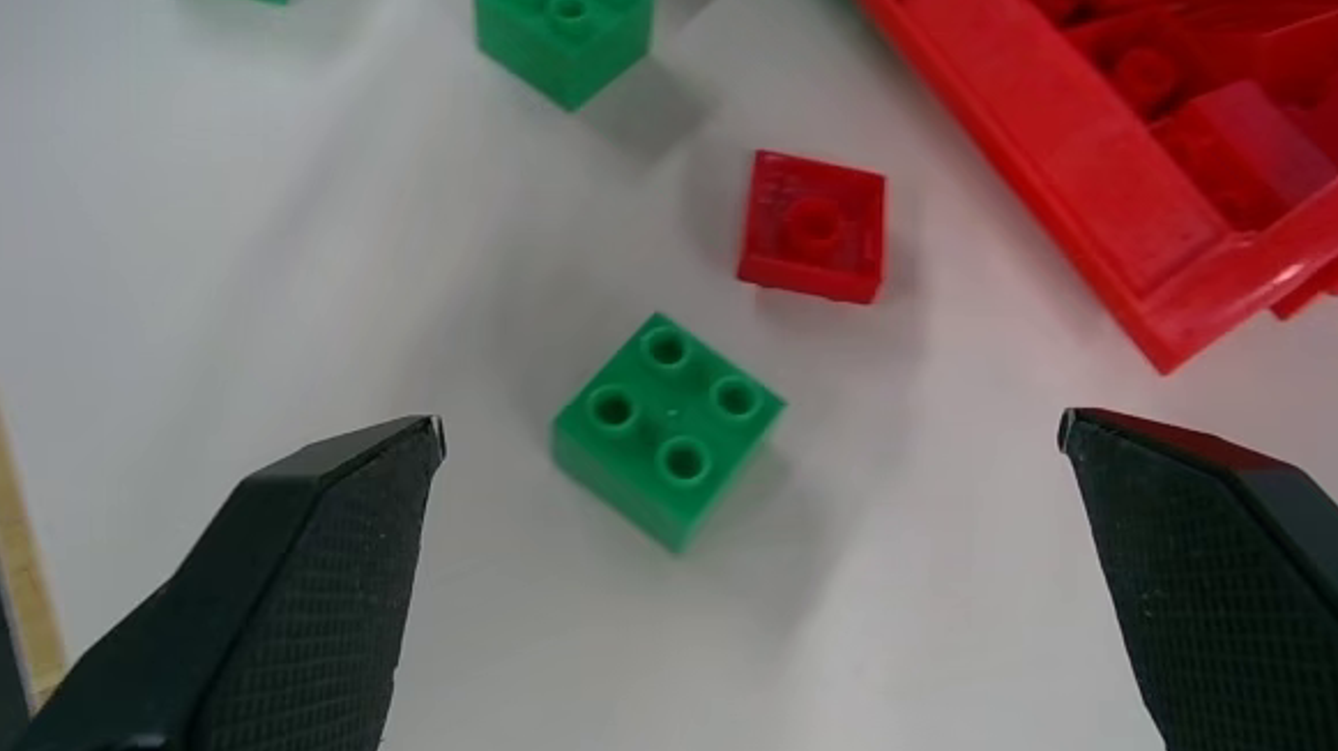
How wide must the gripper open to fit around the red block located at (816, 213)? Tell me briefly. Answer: Edge to edge, the red block located at (816, 213) spans 3.2 centimeters.
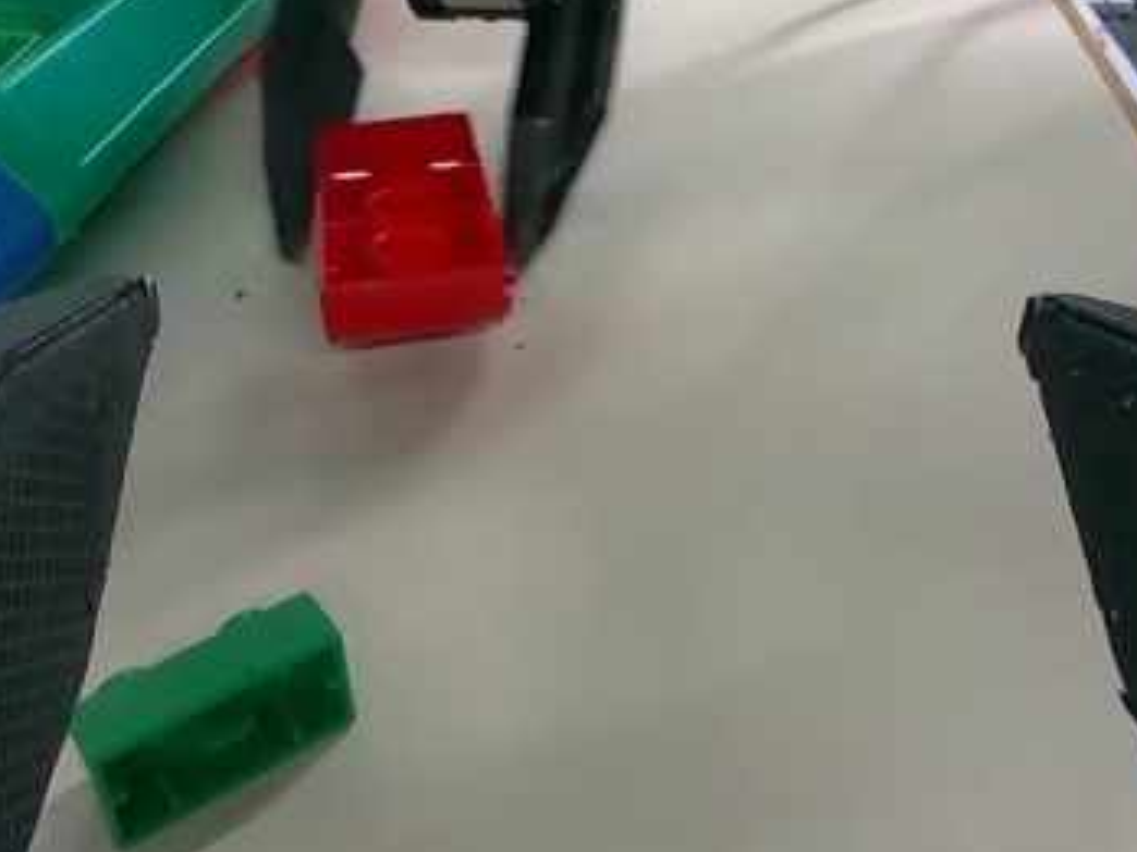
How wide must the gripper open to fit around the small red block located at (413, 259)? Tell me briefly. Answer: Edge to edge, the small red block located at (413, 259) spans 3.2 centimeters.
